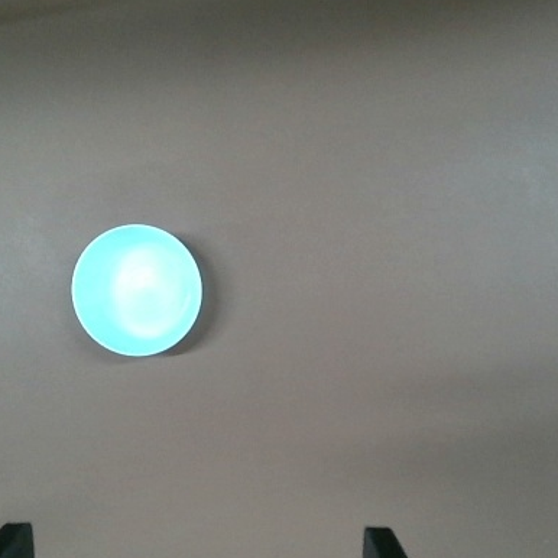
Query: Vertical misalignment, gripper frame, to the blue bowl at (136, 289): how much and which way, in millimeters? Tell me briefly.
Result: That's 60 millimeters up, gripper frame.
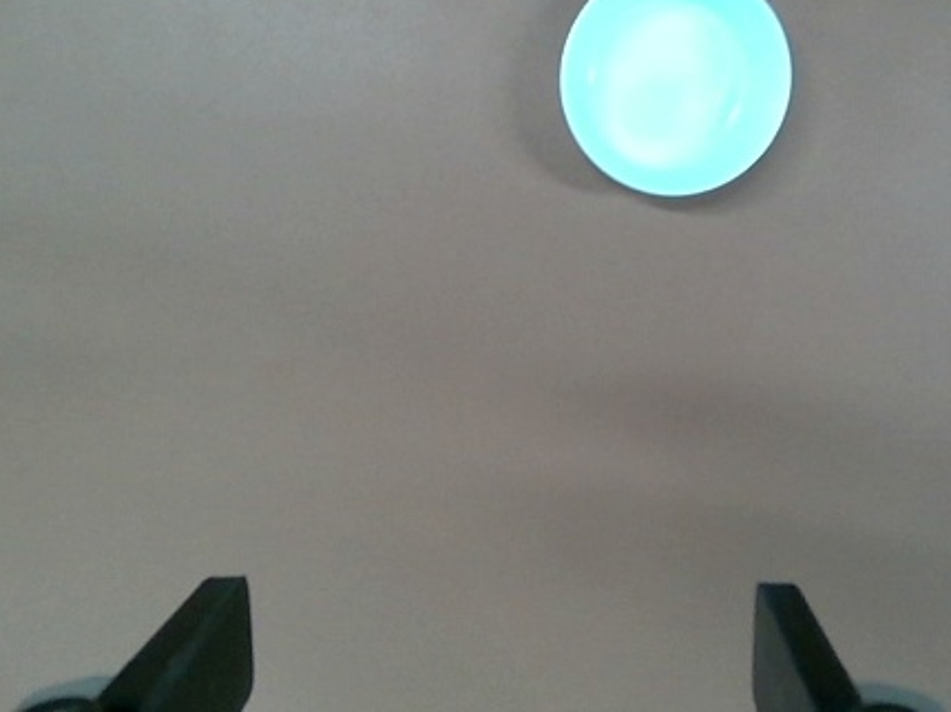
Query: Vertical misalignment, gripper frame, to the blue bowl at (677, 65): how much and which way, in millimeters? Tell me briefly.
Result: That's 149 millimeters up, gripper frame.
